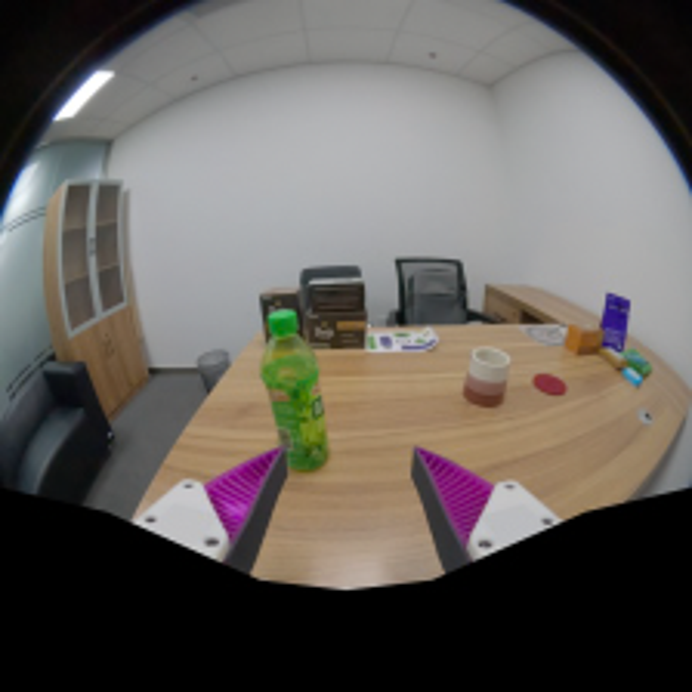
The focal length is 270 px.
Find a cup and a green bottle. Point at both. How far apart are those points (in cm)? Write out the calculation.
Cup: at (489, 375), depth ≈ 39.5 cm
Green bottle: at (295, 393), depth ≈ 26.6 cm
Gap in the image plane ≈ 28.4 cm
Depth gap = 39.5 − 26.6 = 12.9 cm
Total distance = √(gap in the image plane² + depth gap²) = √(28.4² + 12.9²) = 31.2 cm
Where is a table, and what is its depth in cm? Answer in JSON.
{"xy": [387, 434], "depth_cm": 38.3}
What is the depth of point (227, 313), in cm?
196.6
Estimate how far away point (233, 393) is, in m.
0.506
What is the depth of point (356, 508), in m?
0.262
